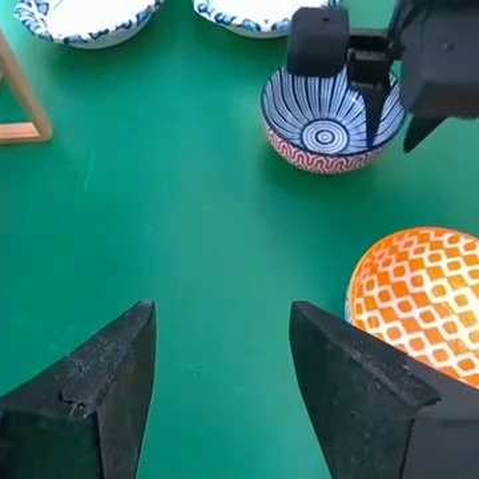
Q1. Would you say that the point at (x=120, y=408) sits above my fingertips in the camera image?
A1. No.

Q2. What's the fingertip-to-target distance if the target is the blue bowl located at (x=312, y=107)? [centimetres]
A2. The Euclidean distance from the gripper fingertips to the blue bowl located at (x=312, y=107) is 34.4 centimeters.

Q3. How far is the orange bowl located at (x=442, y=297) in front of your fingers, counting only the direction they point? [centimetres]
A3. Counting only the direction the gripper points, the orange bowl located at (x=442, y=297) is ahead of the jaw tips by 16.2 centimeters.

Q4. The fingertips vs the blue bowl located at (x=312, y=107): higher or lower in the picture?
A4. In the picture, the fingertips appear lower than the blue bowl located at (x=312, y=107).

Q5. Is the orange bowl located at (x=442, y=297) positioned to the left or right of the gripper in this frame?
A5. To line up with the orange bowl located at (x=442, y=297), the gripper must shift right.

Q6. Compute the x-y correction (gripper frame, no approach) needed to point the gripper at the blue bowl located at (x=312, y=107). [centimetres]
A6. The in-plane displacement from the gripper axis to the blue bowl located at (x=312, y=107) amounts to 10.8 centimeters right and 3.9 centimeters up.

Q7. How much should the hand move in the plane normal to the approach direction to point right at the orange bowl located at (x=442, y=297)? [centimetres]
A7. To line the gripper up with the orange bowl located at (x=442, y=297) in its own frame, it should move 16.2 centimeters right and 7.6 centimeters down.

